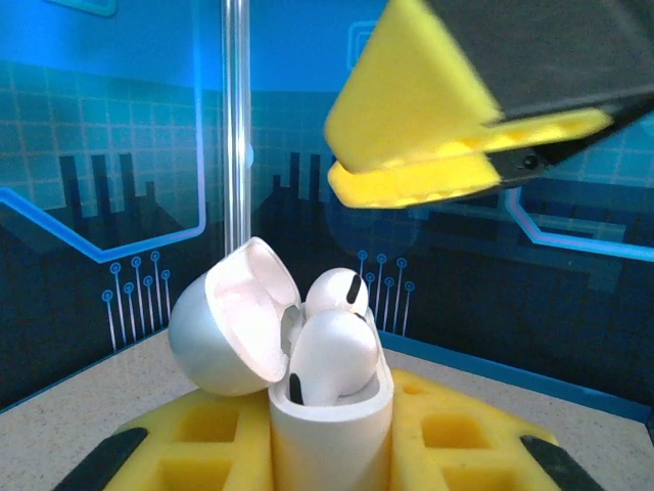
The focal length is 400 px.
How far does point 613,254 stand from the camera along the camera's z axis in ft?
1.760

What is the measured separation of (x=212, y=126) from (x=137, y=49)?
0.591ft

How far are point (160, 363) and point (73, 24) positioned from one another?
0.469 m

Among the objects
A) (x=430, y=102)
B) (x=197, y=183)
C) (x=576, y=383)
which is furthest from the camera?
(x=197, y=183)

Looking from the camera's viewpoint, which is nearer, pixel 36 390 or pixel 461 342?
pixel 36 390

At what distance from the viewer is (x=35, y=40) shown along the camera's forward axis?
18.35 inches

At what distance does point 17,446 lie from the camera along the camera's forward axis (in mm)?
427

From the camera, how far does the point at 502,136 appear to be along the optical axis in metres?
0.092

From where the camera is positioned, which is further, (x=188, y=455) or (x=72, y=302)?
(x=72, y=302)

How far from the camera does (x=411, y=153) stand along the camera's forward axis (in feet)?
0.295

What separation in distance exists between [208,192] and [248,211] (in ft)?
0.294

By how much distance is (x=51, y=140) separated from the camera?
49.8 cm

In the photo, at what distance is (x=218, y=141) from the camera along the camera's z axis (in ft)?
2.462

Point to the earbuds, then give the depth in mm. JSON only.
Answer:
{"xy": [332, 353], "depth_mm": 64}

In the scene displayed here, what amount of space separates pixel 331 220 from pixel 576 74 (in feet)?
2.151

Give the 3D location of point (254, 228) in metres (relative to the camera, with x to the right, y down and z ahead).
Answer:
(-0.148, -0.033, 0.818)

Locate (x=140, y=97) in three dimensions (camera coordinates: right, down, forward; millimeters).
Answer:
(-282, -222, 596)

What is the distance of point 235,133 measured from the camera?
0.754m
